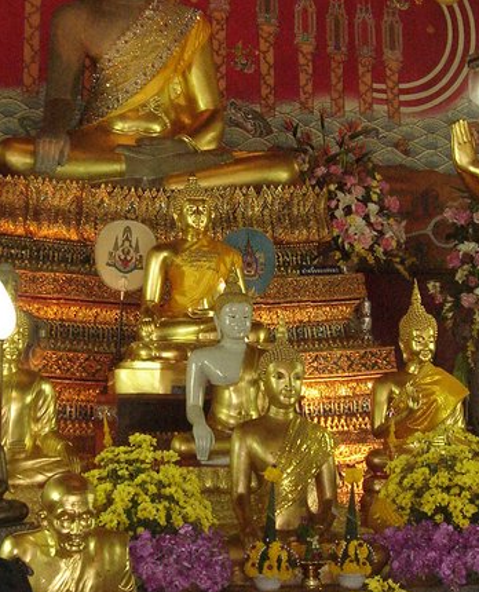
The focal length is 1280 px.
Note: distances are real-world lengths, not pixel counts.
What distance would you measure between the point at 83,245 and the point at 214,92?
3.97 ft

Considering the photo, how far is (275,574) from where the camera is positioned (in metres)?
3.71

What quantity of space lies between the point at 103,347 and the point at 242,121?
214 centimetres

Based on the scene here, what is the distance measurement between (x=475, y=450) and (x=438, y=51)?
409 centimetres

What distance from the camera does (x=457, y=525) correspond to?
3.92 meters

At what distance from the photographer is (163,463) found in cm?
405

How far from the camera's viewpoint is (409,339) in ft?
16.2

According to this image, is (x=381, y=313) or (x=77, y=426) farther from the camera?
(x=381, y=313)

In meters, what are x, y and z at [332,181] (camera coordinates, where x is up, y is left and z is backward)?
(0.58, -0.47, -6.53)

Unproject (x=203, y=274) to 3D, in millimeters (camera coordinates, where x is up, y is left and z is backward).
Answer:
(90, 154, -5433)

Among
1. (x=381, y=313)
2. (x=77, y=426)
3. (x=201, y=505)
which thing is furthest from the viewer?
(x=381, y=313)

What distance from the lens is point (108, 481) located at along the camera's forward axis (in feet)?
12.6

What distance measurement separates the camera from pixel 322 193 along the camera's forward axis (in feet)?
20.8

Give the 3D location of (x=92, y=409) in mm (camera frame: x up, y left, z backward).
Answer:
(-514, 664, -5808)

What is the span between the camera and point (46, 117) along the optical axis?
254 inches

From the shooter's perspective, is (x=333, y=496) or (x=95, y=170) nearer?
(x=333, y=496)

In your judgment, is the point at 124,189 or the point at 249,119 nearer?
the point at 124,189

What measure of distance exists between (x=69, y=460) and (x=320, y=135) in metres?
3.70

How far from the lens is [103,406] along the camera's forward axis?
528 centimetres

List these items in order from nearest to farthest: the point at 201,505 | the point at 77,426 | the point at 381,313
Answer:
the point at 201,505
the point at 77,426
the point at 381,313

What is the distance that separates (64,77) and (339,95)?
181cm

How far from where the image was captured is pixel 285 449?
4.16 meters

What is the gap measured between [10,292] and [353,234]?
2.25m
